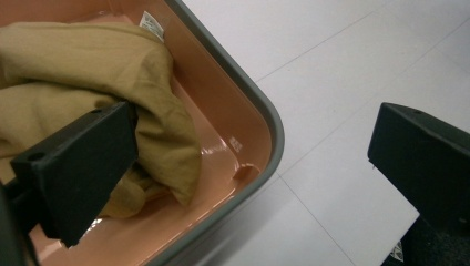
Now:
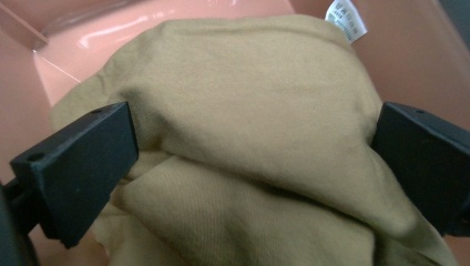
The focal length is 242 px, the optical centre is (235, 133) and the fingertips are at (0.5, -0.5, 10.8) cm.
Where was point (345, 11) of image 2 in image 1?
[151, 21]
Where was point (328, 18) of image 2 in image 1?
[142, 25]
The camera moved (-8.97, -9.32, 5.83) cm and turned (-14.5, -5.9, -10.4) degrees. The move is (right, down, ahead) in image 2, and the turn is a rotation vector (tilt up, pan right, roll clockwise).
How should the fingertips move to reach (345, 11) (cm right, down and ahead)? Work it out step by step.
Same point in image 1: (151, 21)
Lens distortion: small
With the camera's turn undone = (151, 21) rotated by (14.5, 5.9, 10.4) degrees = (196, -74)
Shift in x = 196 - 345 = -149 px
Pixels from centre = 196 - 235 = -39 px
Depth = (focal length * move right - pixels from centre * move ahead) / shift = (242 * (-8.97) - (-39) * 5.83) / (-149) = (-2170.74 - (-227.37)) / (-149) = -1943.37 / (-149) = 13.0 cm
Right of the camera = (x - centre x) * depth / focal length = (345 - 235) * 13.0 / 242 = 5.9 cm
Down from the camera = (y - centre y) * depth / focal length = (11 - 133) * 13.0 / 242 = -6.6 cm
Offset = (right, down, depth) - fingertips = (5.9, -6.6, 13.0) - (0.5, -0.5, 10.8) = (5.4, -6.1, 2.2) cm
Between the fingers? no
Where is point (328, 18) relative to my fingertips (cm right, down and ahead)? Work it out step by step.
Same point in image 1: (142, 25)
Lens distortion: small
With the camera's turn undone = (142, 25) rotated by (14.5, 5.9, 10.4) degrees = (186, -70)
Shift in x = 186 - 328 = -142 px
Pixels from centre = 186 - 235 = -49 px
Depth = (focal length * move right - pixels from centre * move ahead) / shift = (242 * (-8.97) - (-49) * 5.83) / (-142) = (-2170.74 - (-285.67)) / (-142) = -1885.07 / (-142) = 13.3 cm
Right of the camera = (x - centre x) * depth / focal length = (328 - 235) * 13.3 / 242 = 5.1 cm
Down from the camera = (y - centre y) * depth / focal length = (18 - 133) * 13.3 / 242 = -6.3 cm
Offset = (right, down, depth) - fingertips = (5.1, -6.3, 13.3) - (0.5, -0.5, 10.8) = (4.6, -5.8, 2.5) cm
Between the fingers? no
